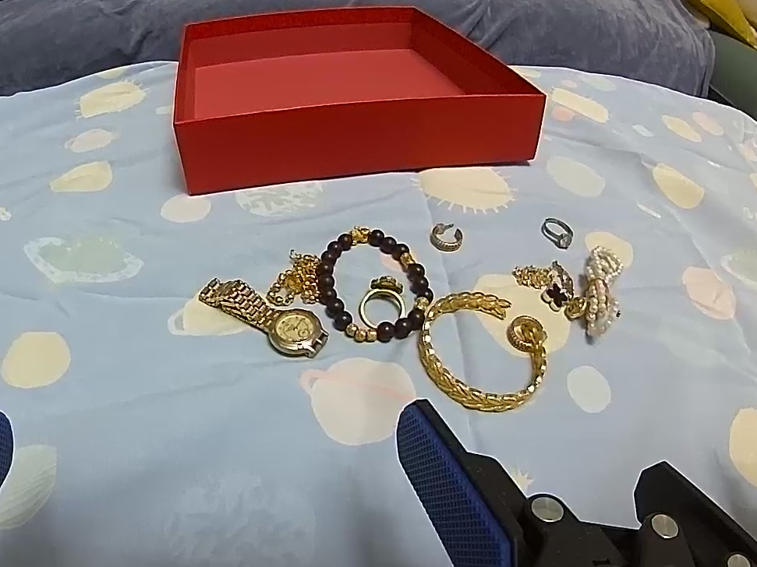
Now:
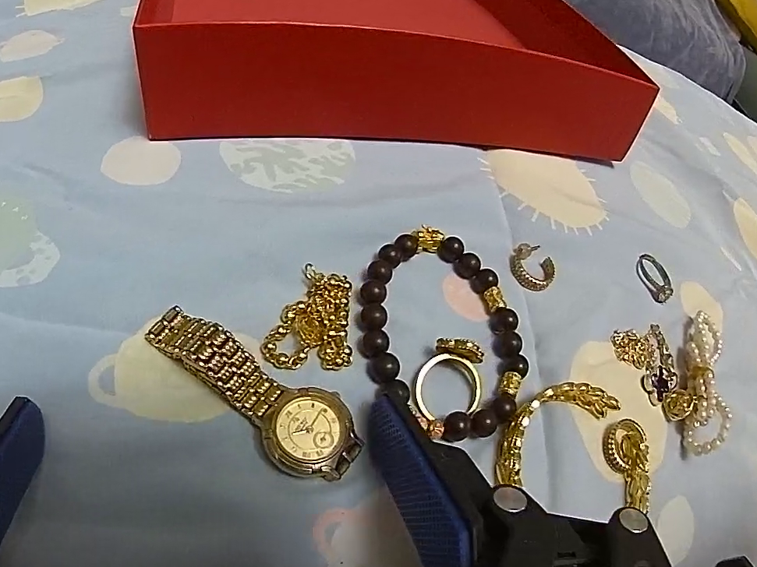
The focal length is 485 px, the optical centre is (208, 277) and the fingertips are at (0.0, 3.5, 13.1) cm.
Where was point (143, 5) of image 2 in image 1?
[176, 106]
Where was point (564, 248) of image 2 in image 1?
[473, 223]
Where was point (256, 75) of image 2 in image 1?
[252, 147]
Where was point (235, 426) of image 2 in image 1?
[253, 334]
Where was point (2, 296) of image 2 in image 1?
[110, 286]
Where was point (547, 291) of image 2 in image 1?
[459, 250]
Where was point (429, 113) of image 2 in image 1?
[377, 153]
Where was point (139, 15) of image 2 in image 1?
[175, 115]
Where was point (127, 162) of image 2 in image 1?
[177, 209]
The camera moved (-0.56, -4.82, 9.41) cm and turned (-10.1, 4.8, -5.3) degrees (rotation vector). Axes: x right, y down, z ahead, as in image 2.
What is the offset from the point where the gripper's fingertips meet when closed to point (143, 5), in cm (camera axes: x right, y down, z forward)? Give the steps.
Same point in image 1: (176, 106)
Lens distortion: too large to triangulate
Estimated depth: about 15.7 cm
Right of the camera: about -2.4 cm
Down from the camera: about -10.0 cm
Offset = (right, down, depth) - fingertips = (-2.4, -10.0, 15.7) - (0.0, 3.5, 13.1) = (-2.4, -13.5, 2.6) cm
If I closed now, would that point be between the fingertips? no
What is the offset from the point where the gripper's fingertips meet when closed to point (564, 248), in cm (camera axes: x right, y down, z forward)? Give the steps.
Same point in image 1: (473, 223)
Lens distortion: too large to triangulate
Estimated depth: about 14.9 cm
Right of the camera: about 13.6 cm
Down from the camera: about -1.1 cm
Offset = (right, down, depth) - fingertips = (13.6, -1.1, 14.9) - (0.0, 3.5, 13.1) = (13.6, -4.6, 1.8) cm
If I closed now, would that point be between the fingertips? no
